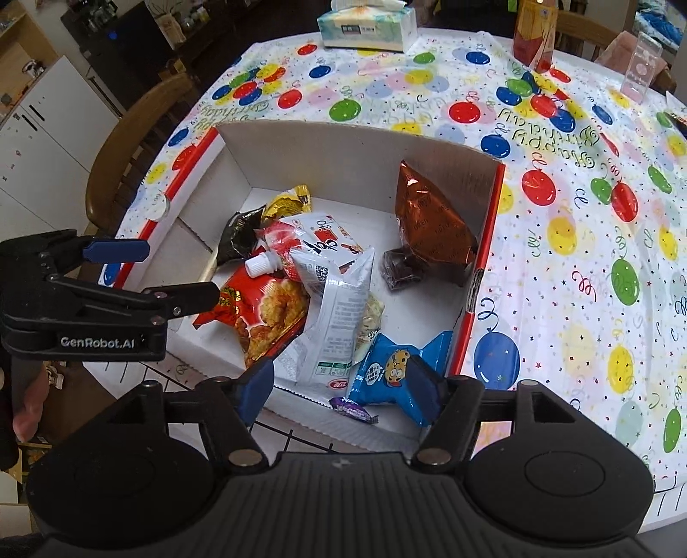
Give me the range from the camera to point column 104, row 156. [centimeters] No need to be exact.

Roughly 50 cm

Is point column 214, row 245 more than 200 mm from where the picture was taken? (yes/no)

Yes

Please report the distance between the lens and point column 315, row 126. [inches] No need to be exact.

Roughly 10 in

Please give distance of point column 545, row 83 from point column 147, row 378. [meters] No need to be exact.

Roughly 0.69 m

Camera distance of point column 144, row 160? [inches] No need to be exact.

Roughly 25 in

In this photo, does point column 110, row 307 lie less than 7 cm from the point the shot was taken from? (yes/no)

No

